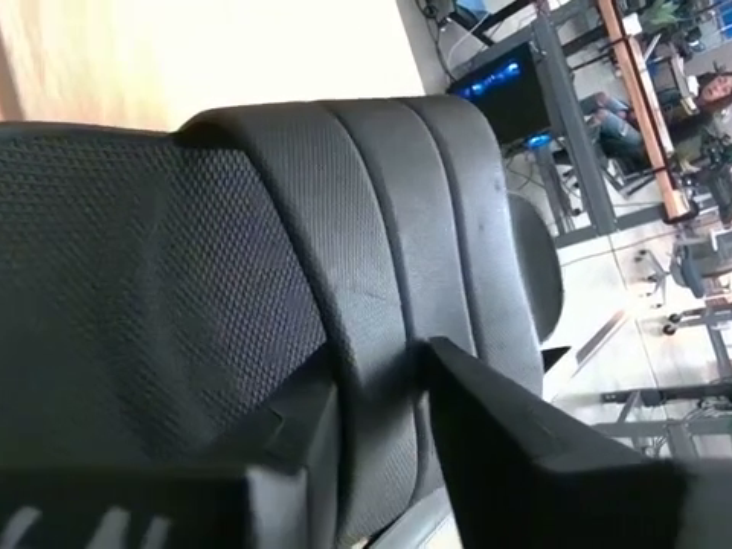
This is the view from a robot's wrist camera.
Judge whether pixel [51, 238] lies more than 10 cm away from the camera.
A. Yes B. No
B

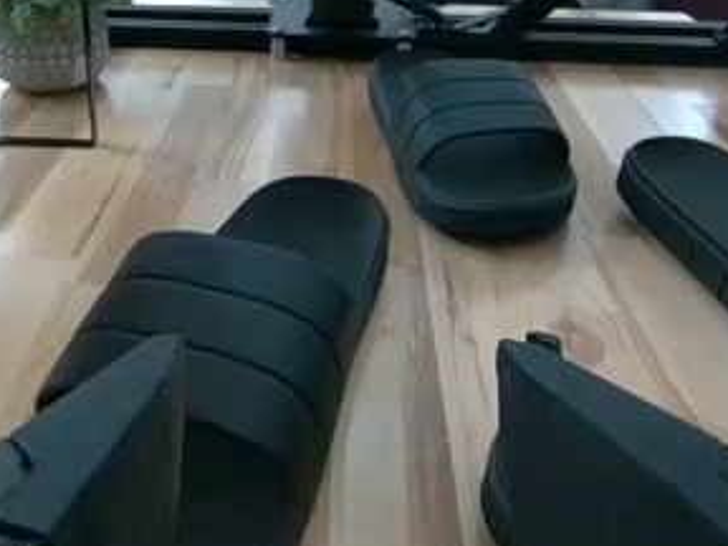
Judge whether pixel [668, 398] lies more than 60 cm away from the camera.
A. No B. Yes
A

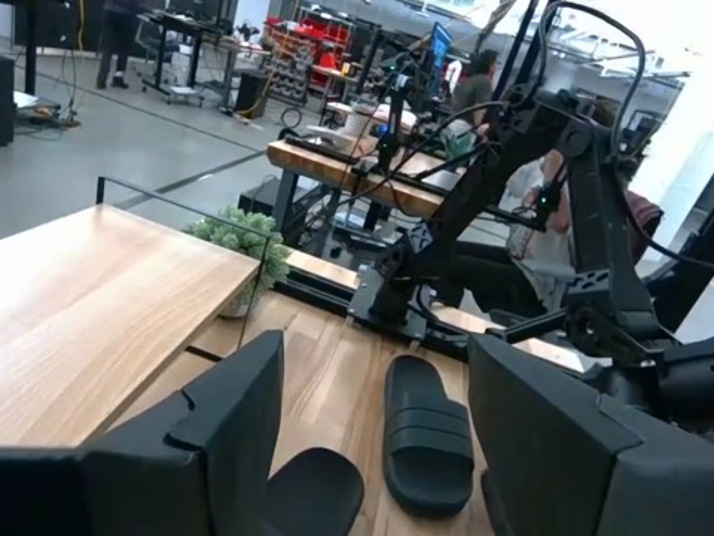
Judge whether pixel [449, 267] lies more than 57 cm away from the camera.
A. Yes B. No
A

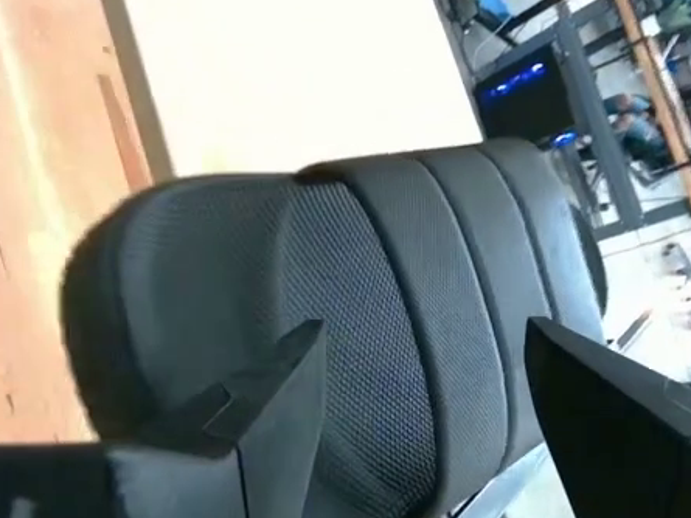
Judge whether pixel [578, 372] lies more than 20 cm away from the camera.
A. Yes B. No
B

